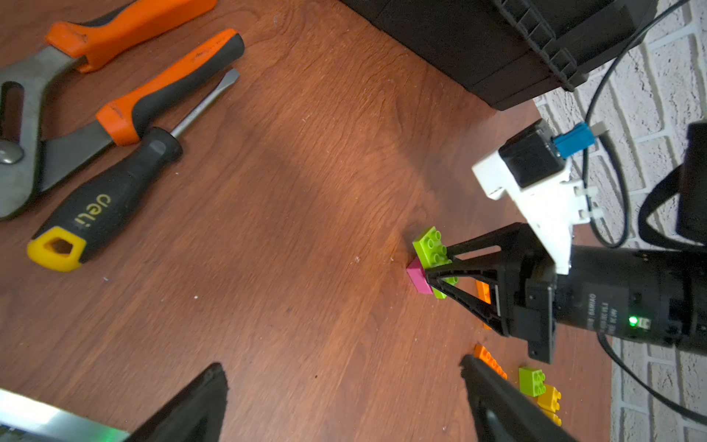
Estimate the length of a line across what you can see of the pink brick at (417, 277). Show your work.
Actual size: about 3.7 cm
Edges: (411, 262), (425, 293)
Apparent size = sqrt((425 - 411)^2 + (293 - 262)^2) = 34 px
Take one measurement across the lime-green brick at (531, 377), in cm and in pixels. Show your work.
Actual size: about 4.2 cm
Edges: (531, 367), (533, 396)
Apparent size = sqrt((533 - 531)^2 + (396 - 367)^2) = 29 px
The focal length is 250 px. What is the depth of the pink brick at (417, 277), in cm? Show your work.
Distance = focal length * actual size / apparent size = 250 * 3.7 / 34 = 27.2 cm
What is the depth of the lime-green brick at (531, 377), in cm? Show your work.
Distance = focal length * actual size / apparent size = 250 * 4.2 / 29 = 36.2 cm
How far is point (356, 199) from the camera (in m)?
0.24
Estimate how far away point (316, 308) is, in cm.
21.0
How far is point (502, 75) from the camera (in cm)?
34.3
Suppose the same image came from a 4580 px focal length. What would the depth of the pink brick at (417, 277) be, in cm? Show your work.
Distance = focal length * actual size / apparent size = 4580 * 3.7 / 34 = 498.4 cm
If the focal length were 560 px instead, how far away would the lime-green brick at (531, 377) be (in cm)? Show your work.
Distance = focal length * actual size / apparent size = 560 * 4.2 / 29 = 81.1 cm
